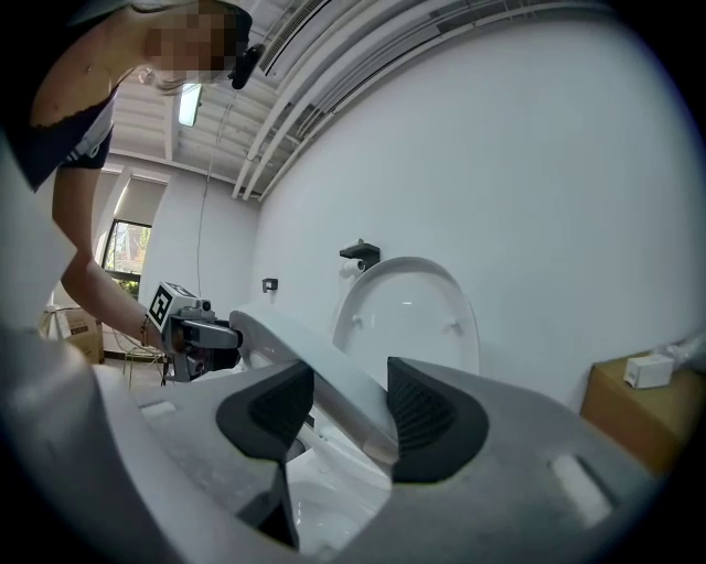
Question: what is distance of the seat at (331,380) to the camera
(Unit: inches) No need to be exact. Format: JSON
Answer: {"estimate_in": 4}

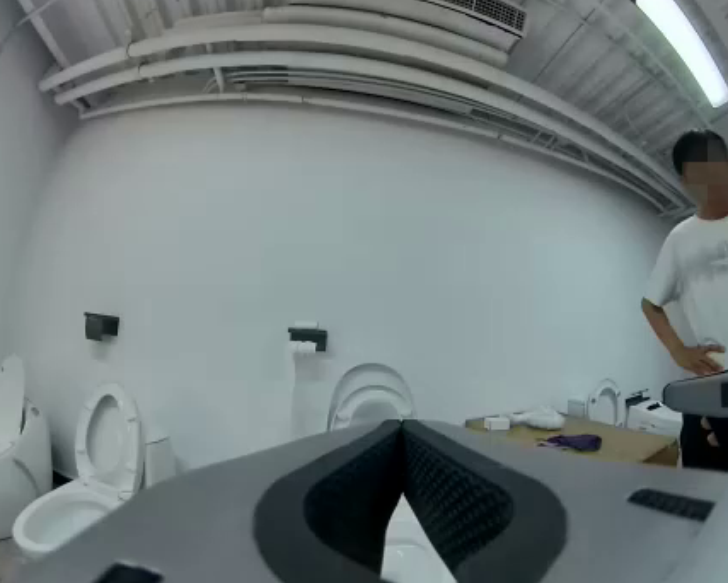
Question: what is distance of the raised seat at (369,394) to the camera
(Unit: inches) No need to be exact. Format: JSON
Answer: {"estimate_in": 39}

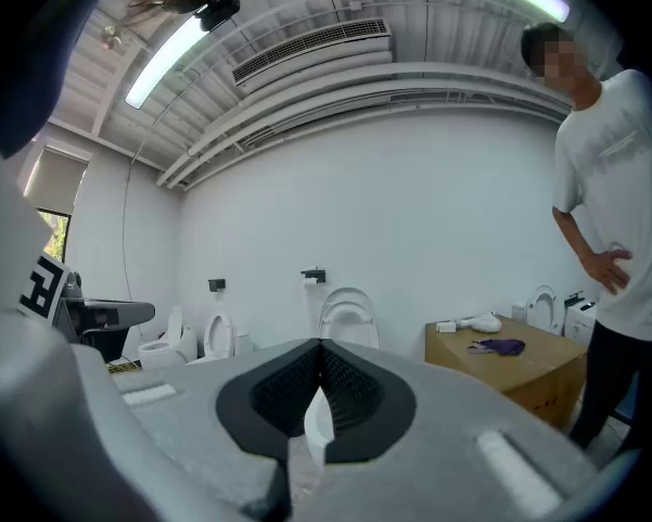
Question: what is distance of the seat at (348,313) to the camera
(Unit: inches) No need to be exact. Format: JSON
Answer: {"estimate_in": 39}

